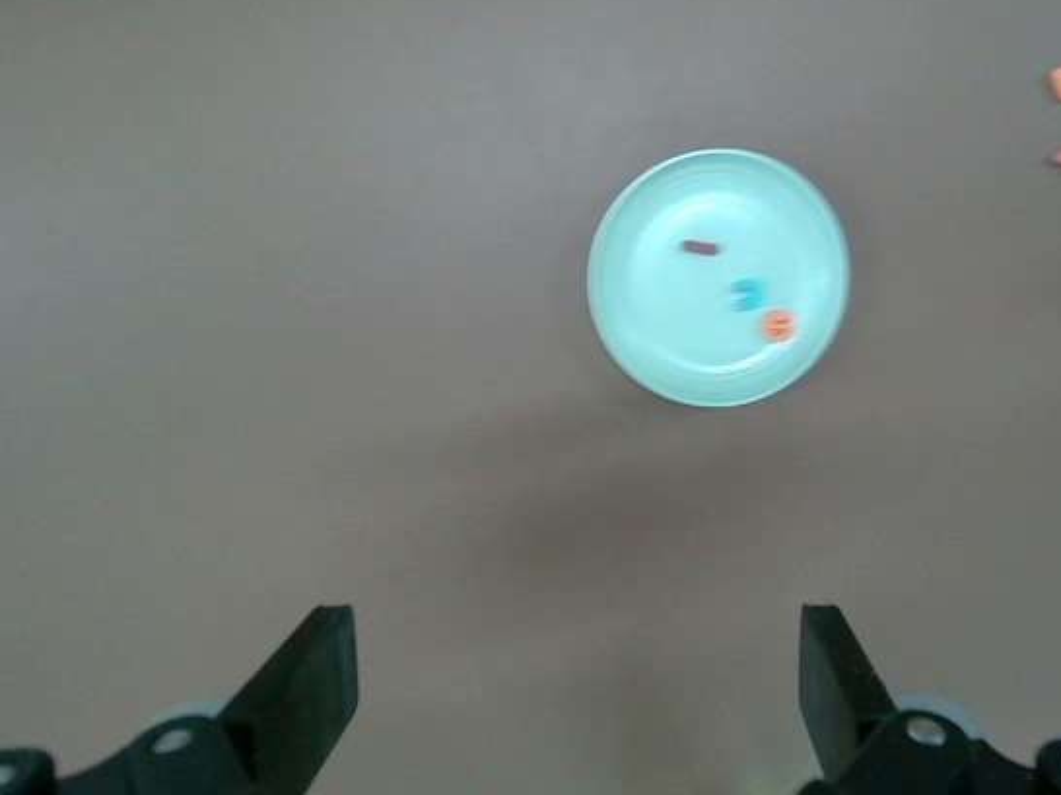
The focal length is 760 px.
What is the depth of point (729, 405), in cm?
61.8
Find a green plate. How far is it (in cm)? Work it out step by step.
Position in the image: (719, 265)
Edges: (587, 277), (848, 277)
Size in pixels = 848 − 587 = 261 px
Real size ≈ 20.0 cm
Depth = focal length × real size ÷ size in pixels = 760 × 20.0 ÷ 261 = 58.2 cm
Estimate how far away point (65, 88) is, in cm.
56.9
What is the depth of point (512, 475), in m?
0.62
